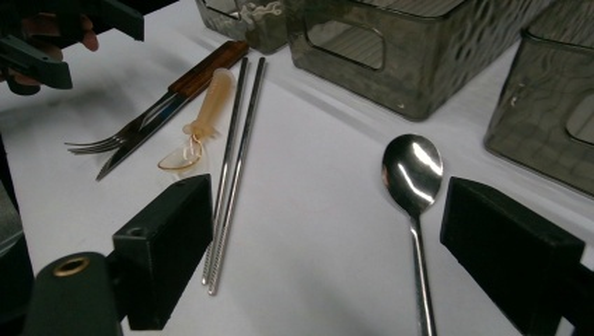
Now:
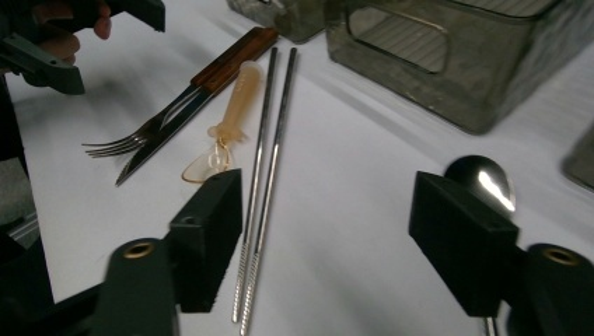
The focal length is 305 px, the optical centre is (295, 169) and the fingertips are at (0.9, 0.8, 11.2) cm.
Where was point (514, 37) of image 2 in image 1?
[430, 34]
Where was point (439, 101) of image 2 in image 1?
[384, 95]
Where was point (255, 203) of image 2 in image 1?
[224, 186]
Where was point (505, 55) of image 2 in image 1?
[425, 50]
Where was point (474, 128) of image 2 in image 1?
[413, 115]
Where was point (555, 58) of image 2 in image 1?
[476, 56]
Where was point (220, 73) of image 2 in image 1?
[195, 80]
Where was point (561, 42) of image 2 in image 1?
[476, 42]
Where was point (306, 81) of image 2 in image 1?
[273, 85]
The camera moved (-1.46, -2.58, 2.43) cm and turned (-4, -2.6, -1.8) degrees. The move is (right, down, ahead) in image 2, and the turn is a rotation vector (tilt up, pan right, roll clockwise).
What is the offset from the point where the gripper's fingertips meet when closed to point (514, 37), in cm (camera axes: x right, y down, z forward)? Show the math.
Same point in image 1: (430, 34)
Lens distortion: small
With the camera's turn undone = (430, 34) rotated by (4, 2.6, 1.8) degrees = (457, 9)
Parallax in x = 457 - 514 = -57 px
Pixels from centre = 457 - 295 = 162 px
Depth = (focal length * move right - pixels from centre * move ahead) / parallax = (305 * (-1.46) - 162 * 2.43) / (-57) = (-445.3 - 393.66) / (-57) = -838.96 / (-57) = 14.7 cm
Right of the camera ≈ 10.7 cm
Down from the camera ≈ -6.5 cm
Offset = (right, down, depth) - fingertips = (10.7, -6.5, 14.7) - (0.9, 0.8, 11.2) = (9.8, -7.3, 3.5) cm
Is that point where the fingertips would close? no
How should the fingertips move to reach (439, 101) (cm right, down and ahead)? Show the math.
Same point in image 1: (384, 95)
Lens distortion: small
With the camera's turn undone = (384, 95) rotated by (4, 2.6, 1.8) degrees = (404, 74)
Parallax in x = 404 - 439 = -35 px
Pixels from centre = 404 - 295 = 109 px
Depth = (focal length * move right - pixels from centre * move ahead) / parallax = (305 * (-1.46) - 109 * 2.43) / (-35) = (-445.3 - 264.87) / (-35) = -710.17 / (-35) = 20.3 cm
Right of the camera = (x - centre x) * depth / focal length = (439 - 295) * 20.3 / 305 = 9.6 cm
Down from the camera = (y - centre y) * depth / focal length = (101 - 169) * 20.3 / 305 = -4.5 cm
Offset = (right, down, depth) - fingertips = (9.6, -4.5, 20.3) - (0.9, 0.8, 11.2) = (8.7, -5.3, 9.1) cm
Is that point where the fingertips would close? no
